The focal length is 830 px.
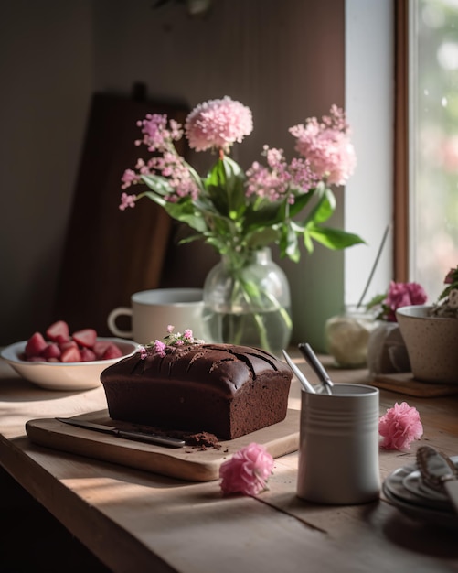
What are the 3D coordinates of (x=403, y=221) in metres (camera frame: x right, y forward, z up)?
(0.40, 1.87, 0.15)

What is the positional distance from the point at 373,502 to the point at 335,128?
0.97 metres

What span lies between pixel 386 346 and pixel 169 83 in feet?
3.95

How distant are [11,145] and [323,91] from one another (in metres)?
1.11

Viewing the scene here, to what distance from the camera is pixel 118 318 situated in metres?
2.29

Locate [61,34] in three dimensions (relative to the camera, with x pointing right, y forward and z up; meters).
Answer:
(-0.52, 2.57, 0.78)

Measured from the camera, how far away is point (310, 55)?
1912mm

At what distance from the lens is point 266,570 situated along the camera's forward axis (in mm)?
693

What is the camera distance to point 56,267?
8.61 feet

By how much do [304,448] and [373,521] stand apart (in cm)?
10

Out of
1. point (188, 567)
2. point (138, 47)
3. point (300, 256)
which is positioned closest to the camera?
point (188, 567)

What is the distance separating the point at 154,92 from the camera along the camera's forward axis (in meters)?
2.43

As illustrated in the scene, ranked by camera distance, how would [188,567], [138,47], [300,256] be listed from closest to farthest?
[188,567], [300,256], [138,47]

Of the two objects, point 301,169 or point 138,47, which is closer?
point 301,169

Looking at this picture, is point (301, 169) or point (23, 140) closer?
point (301, 169)

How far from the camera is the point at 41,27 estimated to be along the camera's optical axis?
255cm

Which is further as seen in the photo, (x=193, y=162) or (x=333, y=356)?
(x=193, y=162)

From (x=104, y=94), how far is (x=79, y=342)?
1.20 m

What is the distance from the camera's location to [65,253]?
2432 millimetres

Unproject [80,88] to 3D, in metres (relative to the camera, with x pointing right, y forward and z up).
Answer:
(-0.46, 2.59, 0.62)

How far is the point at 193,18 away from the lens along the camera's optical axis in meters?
2.34

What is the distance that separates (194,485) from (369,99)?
116 centimetres

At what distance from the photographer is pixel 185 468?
3.10ft
